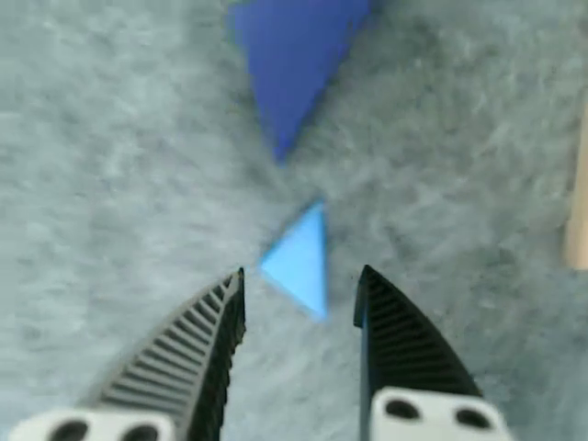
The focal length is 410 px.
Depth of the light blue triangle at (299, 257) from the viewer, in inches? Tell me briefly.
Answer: The light blue triangle at (299, 257) appears at a camera distance of 5.9 in.
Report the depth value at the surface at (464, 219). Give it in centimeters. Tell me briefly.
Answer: The estimated depth of the surface at (464, 219) from the camera is 15.3 cm.
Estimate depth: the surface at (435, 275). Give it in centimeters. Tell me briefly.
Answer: From the viewpoint of this photo, the surface at (435, 275) is 16.0 cm away.
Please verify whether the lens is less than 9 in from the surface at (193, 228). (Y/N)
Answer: Y
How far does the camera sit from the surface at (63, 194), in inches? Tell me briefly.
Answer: The estimated depth of the surface at (63, 194) from the camera is 5.9 in.
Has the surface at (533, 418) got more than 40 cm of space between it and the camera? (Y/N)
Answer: N
